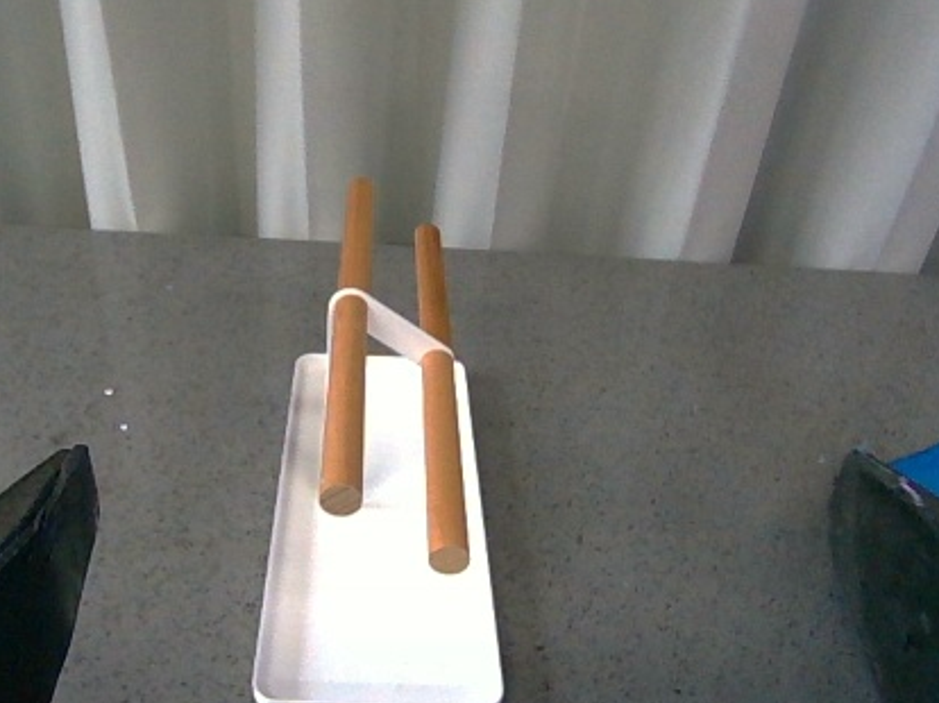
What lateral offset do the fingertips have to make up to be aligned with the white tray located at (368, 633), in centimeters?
Estimate: 1.0 cm left.

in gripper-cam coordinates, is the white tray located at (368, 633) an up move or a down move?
Needs to go down.

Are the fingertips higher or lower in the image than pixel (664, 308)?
In the image, the fingertips appear lower than pixel (664, 308).

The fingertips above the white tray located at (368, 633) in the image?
Yes.

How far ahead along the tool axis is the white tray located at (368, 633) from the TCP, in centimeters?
About 20.1 cm.

